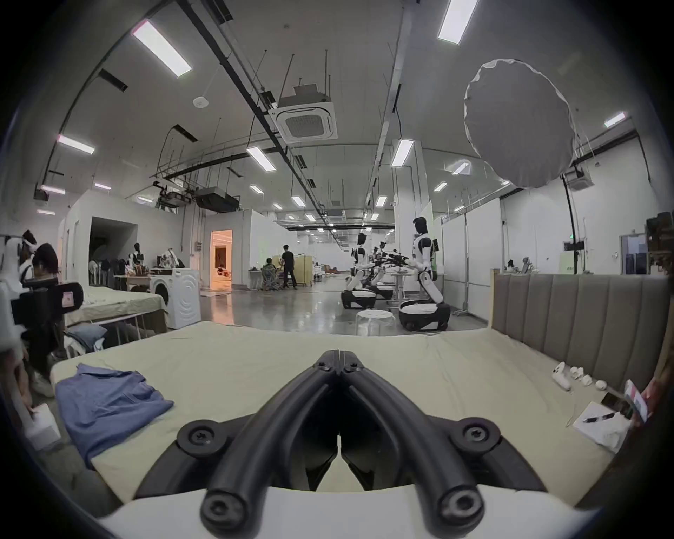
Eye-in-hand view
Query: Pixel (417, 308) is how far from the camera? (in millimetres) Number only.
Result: 2465
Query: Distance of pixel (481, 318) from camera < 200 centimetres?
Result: nope
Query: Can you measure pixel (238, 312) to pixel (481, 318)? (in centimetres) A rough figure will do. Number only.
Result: 444
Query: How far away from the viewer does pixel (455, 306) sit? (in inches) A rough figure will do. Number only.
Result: 137
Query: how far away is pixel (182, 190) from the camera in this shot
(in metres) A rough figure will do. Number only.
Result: 5.60
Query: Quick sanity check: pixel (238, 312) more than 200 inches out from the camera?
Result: nope
